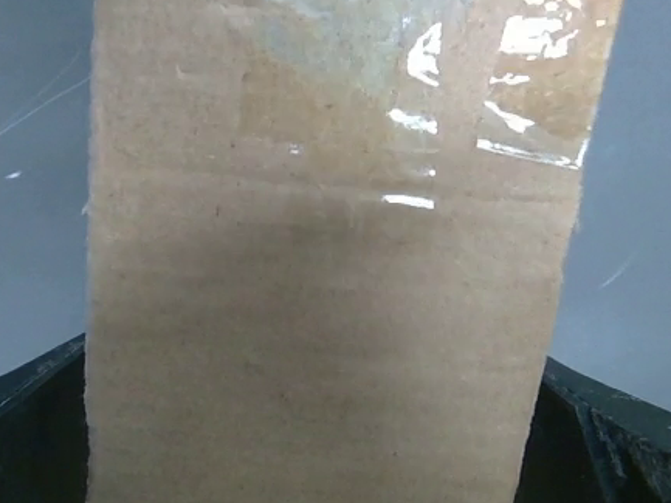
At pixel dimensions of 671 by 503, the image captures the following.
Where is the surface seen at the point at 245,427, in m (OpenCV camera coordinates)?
(-0.014, 0.028, 0.093)

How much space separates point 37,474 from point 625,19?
0.34 meters

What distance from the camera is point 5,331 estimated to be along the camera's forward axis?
14.25 inches

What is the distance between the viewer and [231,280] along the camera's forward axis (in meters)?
0.09

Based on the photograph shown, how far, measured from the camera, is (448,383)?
9.4 cm

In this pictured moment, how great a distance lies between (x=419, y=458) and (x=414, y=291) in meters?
0.03

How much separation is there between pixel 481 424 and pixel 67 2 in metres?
0.33

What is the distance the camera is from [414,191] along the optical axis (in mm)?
88

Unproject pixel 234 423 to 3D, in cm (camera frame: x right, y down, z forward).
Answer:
(-1.6, 2.7, 9.3)

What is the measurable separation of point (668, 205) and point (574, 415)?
0.953 feet

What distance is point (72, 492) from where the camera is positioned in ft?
0.38

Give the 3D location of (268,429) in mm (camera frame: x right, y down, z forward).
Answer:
(-10, 28, 94)

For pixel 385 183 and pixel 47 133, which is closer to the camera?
pixel 385 183

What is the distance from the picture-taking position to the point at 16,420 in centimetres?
9.2

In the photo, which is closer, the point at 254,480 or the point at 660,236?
the point at 254,480

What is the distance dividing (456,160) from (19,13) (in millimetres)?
326

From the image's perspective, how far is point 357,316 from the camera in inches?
3.58

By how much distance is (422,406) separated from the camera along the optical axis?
0.309 feet

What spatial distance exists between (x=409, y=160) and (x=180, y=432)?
0.179ft

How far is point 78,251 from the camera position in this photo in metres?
0.35
